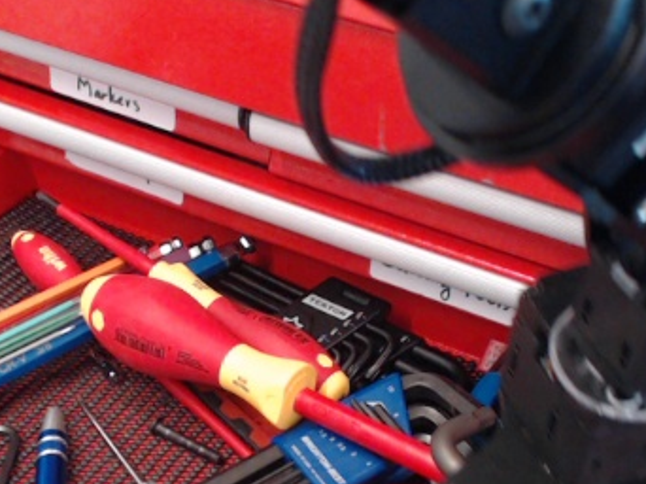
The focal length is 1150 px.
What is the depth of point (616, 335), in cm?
27.9
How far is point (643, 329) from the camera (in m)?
0.269
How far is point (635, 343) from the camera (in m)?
0.274
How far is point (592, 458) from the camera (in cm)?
30.6
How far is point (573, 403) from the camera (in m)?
0.292
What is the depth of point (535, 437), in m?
0.332
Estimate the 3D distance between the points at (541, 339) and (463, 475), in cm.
4.5
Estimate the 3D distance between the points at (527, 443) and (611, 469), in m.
0.029
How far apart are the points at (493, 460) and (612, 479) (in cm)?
3.4
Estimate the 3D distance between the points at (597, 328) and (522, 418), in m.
0.058
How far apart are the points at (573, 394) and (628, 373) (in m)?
0.015
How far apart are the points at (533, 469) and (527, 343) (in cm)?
3.7
